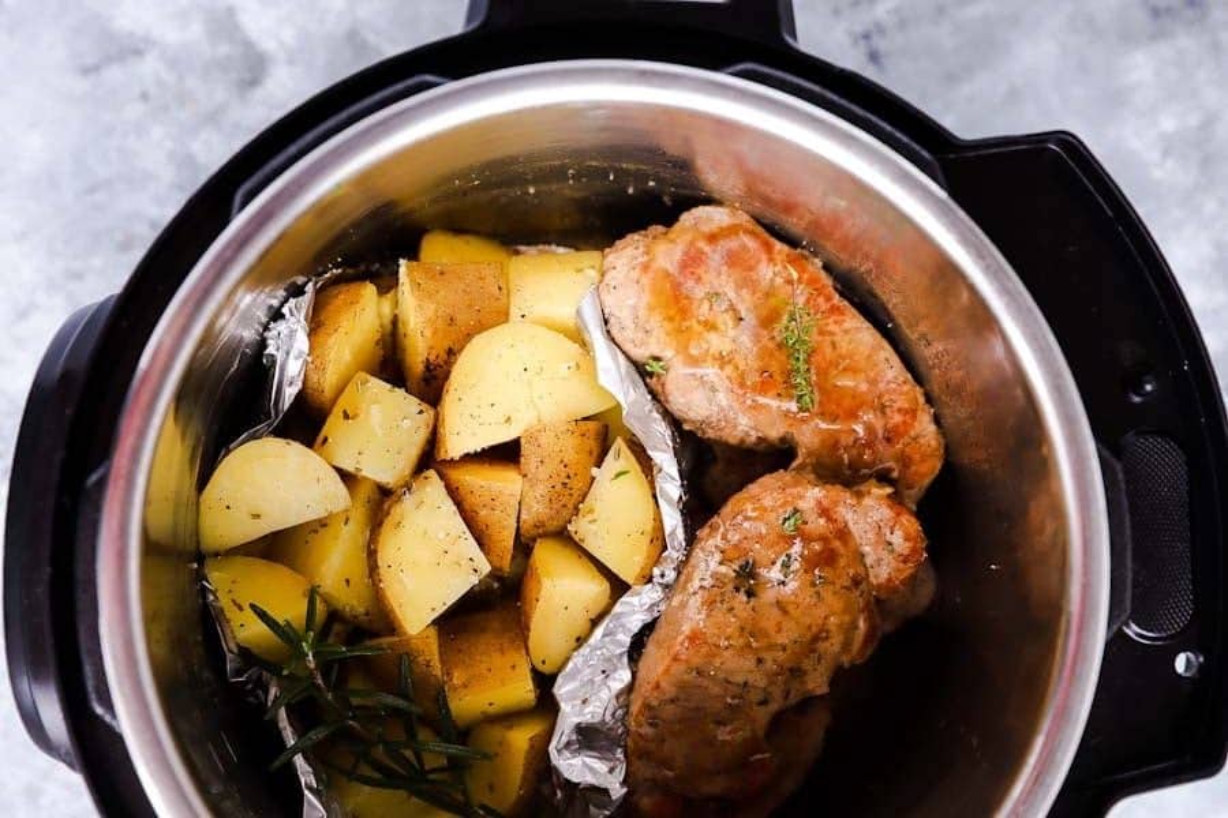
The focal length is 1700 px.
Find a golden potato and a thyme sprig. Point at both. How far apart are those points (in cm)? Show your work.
Golden potato: pixel (515, 387), depth: about 43.8 cm
Thyme sprig: pixel (798, 348), depth: about 43.8 cm
Difference across the image: about 7.4 cm
Depth difference = 43.8 - 43.8 = 0.0 cm
Total distance = sqrt(difference across the image^2 + depth difference^2) = sqrt(7.4^2 + 0.0^2) = 7.4 cm
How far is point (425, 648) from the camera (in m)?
0.431
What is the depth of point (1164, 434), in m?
0.437
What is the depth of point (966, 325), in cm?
43.1
